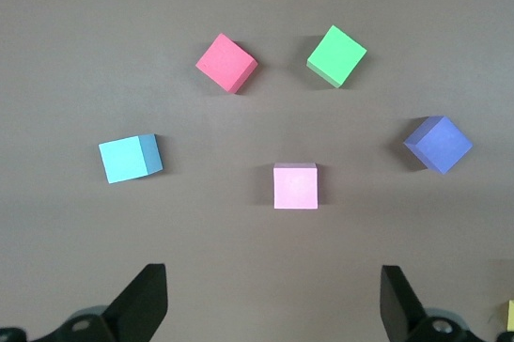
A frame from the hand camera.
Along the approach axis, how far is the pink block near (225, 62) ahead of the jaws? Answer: roughly 36.1 cm
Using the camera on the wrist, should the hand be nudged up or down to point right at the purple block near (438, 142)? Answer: up
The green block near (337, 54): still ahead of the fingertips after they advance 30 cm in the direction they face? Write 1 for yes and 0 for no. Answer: 1
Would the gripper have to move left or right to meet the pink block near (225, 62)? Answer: left
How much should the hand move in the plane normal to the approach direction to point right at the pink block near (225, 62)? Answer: left by 9.0 cm, up by 15.2 cm
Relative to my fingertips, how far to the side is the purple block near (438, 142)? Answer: right by 21.3 cm
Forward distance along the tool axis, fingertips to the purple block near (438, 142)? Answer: roughly 36.1 cm
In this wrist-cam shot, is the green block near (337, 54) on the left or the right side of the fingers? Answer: right
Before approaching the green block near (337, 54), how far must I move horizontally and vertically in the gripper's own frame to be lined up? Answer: right by 6.7 cm, up by 16.2 cm
